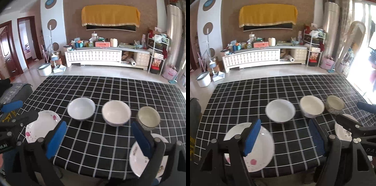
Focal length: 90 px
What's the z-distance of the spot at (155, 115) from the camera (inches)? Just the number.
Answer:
11.4
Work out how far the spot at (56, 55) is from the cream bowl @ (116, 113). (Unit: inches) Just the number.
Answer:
75.0
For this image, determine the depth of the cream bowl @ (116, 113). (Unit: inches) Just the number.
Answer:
13.8
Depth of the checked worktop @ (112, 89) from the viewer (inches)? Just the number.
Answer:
20.0
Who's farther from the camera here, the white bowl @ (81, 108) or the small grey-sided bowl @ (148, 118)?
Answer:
white bowl
